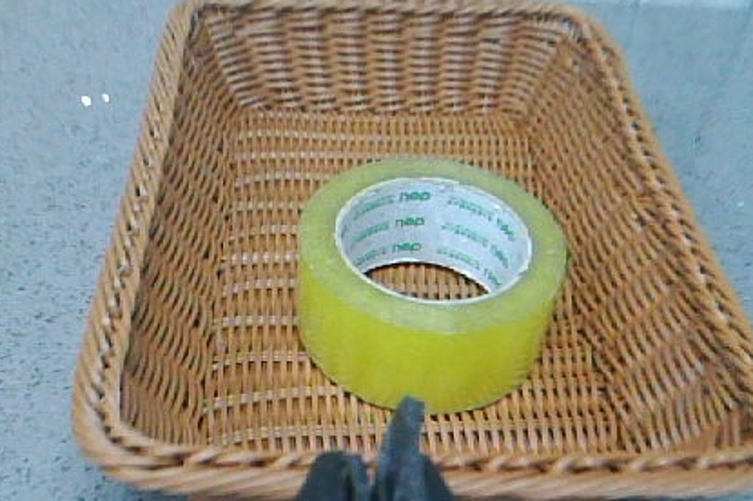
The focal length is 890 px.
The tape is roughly 10.2 cm across.
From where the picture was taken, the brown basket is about 52.3 cm away.
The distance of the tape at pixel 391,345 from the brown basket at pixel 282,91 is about 24.6 cm.
